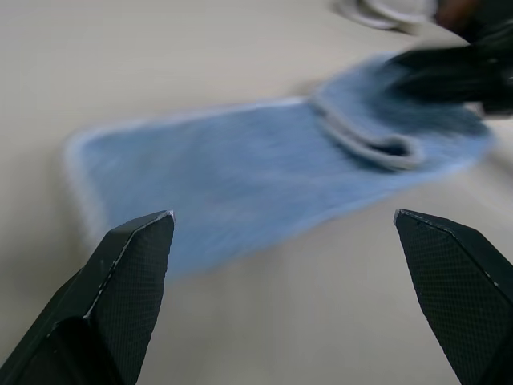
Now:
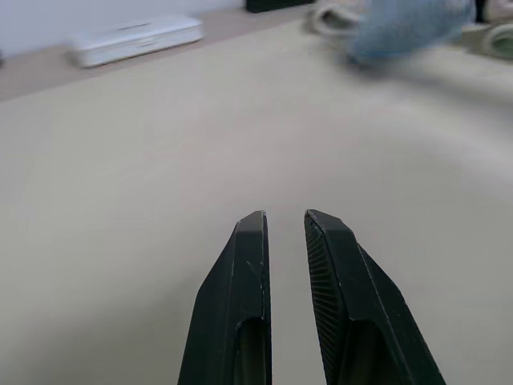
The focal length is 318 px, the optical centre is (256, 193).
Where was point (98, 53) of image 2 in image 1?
out of view
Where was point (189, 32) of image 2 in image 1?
out of view
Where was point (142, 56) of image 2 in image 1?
out of view
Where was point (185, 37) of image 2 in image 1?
out of view
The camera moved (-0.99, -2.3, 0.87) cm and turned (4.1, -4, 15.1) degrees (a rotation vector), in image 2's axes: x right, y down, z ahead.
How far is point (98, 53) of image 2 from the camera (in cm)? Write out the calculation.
Same point in image 1: out of view, so can't triangulate
Depth by eye ≈ 44.8 cm
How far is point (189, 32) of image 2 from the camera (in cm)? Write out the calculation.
Same point in image 1: out of view, so can't triangulate
Depth by eye ≈ 51.0 cm
